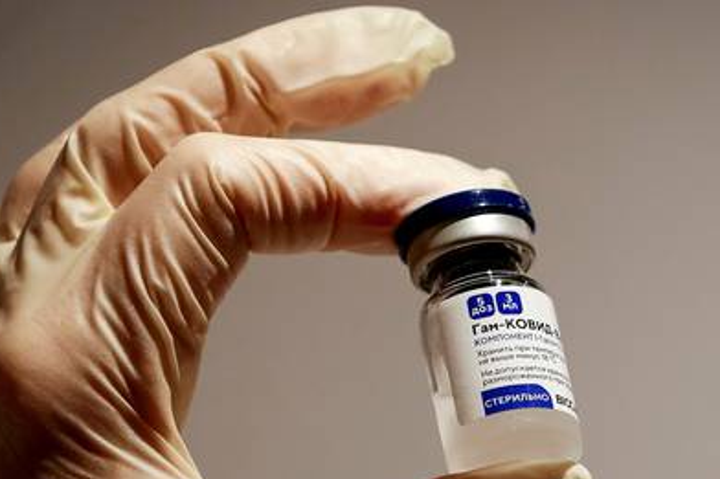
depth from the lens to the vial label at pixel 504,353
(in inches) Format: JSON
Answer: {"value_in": 9}
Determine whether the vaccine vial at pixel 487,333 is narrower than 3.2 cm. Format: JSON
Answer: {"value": true}
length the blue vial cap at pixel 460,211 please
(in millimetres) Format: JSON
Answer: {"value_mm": 22}
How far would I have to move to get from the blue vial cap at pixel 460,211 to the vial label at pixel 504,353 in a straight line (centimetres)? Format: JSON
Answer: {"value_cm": 3}
